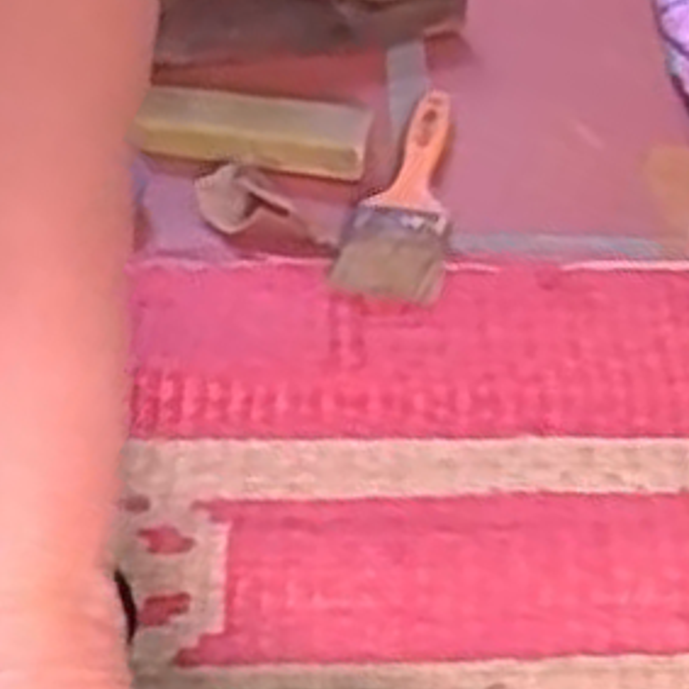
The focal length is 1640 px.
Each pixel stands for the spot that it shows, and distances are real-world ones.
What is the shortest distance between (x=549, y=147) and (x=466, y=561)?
0.30 m

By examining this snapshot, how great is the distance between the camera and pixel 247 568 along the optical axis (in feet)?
2.03

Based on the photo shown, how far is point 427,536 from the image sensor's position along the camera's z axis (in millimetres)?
630

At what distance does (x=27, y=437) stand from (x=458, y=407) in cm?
41.6

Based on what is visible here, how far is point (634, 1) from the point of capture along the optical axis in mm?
947

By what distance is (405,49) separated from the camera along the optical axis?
89.0 cm

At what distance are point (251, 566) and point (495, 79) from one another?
0.38m

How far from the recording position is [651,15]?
0.93 m

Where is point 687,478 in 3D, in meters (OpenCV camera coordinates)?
(0.139, 0.054, 0.659)

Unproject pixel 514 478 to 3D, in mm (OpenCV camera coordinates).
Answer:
(69, 54, 658)

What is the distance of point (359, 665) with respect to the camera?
1.934ft

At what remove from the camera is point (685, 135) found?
0.84 metres

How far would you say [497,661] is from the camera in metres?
0.59

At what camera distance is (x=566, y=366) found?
0.70 m

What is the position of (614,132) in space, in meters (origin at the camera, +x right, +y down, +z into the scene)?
(0.143, -0.112, 0.856)

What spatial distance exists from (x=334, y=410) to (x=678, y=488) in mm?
144
